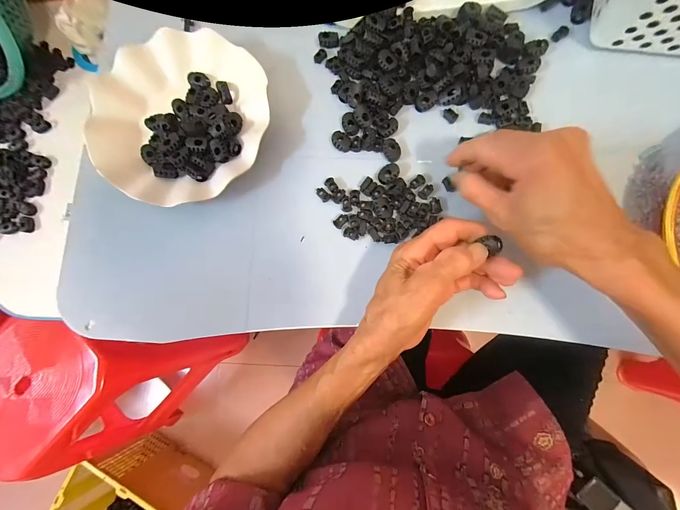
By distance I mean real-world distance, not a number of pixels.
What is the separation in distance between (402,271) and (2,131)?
0.57 meters

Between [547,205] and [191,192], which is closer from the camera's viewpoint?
[547,205]

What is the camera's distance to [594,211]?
0.17m

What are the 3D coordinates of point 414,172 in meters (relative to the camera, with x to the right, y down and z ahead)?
(0.074, -0.082, 0.287)

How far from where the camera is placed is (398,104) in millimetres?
294

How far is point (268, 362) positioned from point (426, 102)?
1.12m

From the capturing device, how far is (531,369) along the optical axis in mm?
608

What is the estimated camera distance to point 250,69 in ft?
0.97

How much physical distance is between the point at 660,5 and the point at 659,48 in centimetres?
5.1

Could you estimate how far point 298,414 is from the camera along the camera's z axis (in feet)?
0.85

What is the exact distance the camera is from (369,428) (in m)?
0.32

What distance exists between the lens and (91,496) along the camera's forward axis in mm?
884

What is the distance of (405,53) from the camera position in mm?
294

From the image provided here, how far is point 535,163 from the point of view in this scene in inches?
7.22

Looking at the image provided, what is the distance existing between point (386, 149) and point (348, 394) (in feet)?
0.76

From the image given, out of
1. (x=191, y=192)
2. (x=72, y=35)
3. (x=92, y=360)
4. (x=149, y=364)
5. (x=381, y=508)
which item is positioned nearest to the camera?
(x=381, y=508)

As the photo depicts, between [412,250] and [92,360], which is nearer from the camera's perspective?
[412,250]

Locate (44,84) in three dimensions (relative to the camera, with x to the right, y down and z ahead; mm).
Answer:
(-408, -236, 401)

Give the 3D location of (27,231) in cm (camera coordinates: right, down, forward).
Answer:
(-41.4, -3.1, 38.5)

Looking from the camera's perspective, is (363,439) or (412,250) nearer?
(412,250)

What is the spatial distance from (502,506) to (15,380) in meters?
0.85

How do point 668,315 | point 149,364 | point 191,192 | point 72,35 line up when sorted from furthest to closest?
1. point 149,364
2. point 72,35
3. point 191,192
4. point 668,315

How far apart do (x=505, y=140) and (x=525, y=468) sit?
36.5 cm
